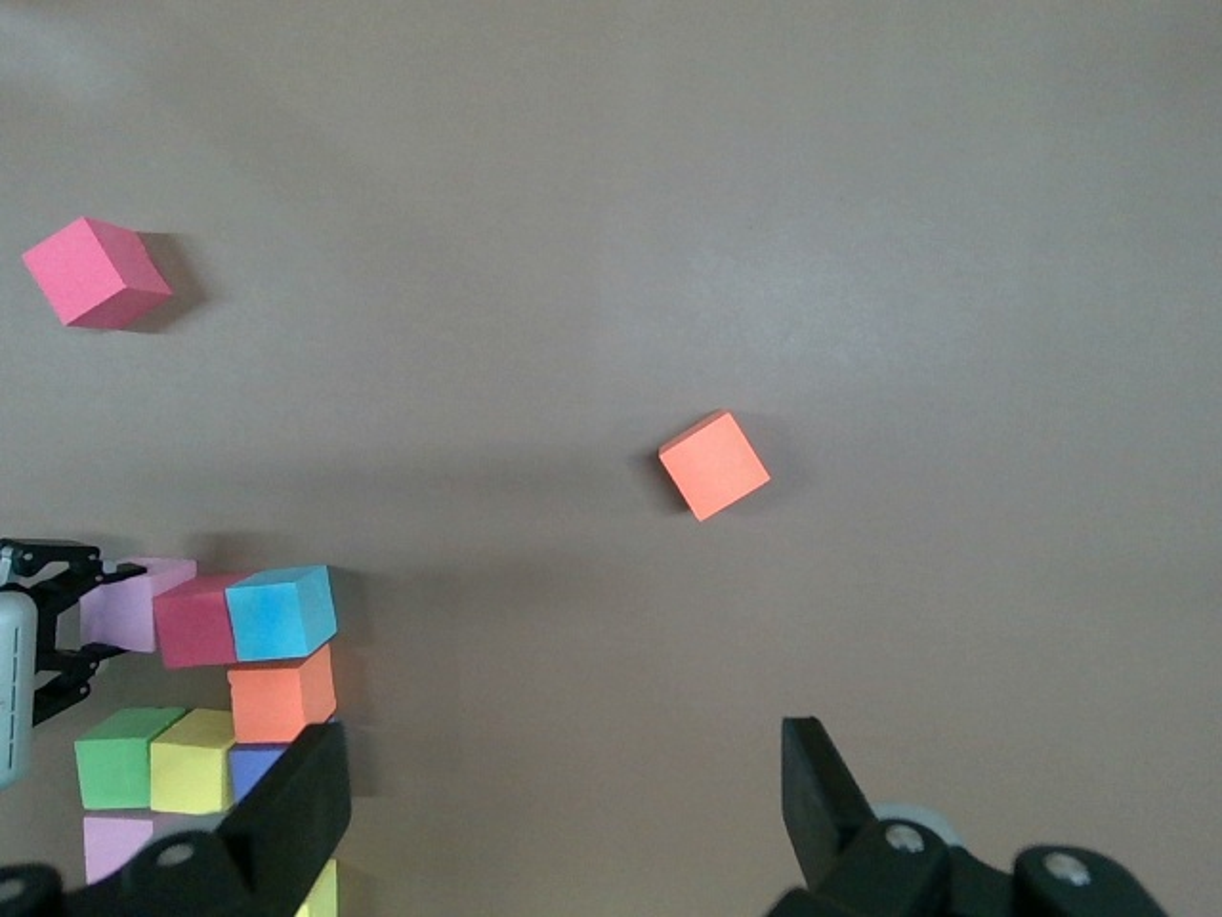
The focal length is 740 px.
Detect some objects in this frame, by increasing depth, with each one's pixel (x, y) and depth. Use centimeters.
1. orange cube: [713, 463]; 55.1 cm
2. pink cube: [92, 272]; 55.2 cm
3. pink cube: [119, 614]; 56.9 cm
4. pink cube: [193, 627]; 57.9 cm
5. blue cube: [279, 614]; 57.9 cm
6. orange cube: [275, 702]; 58.9 cm
7. yellow cube: [189, 759]; 59.4 cm
8. green cube: [113, 759]; 59.9 cm

